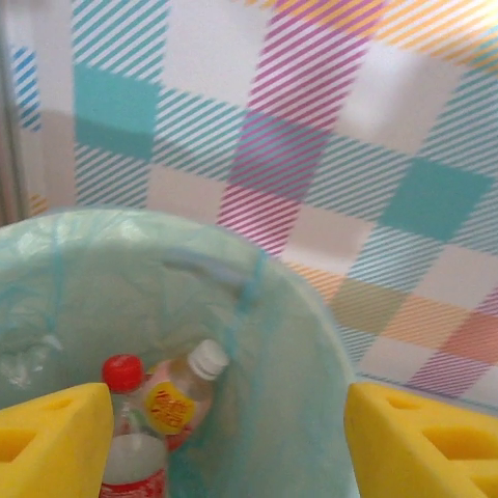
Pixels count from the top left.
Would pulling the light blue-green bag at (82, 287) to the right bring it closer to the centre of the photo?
yes
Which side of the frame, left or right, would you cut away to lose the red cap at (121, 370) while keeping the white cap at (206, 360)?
left
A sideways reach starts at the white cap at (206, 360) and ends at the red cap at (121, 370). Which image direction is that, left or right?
left
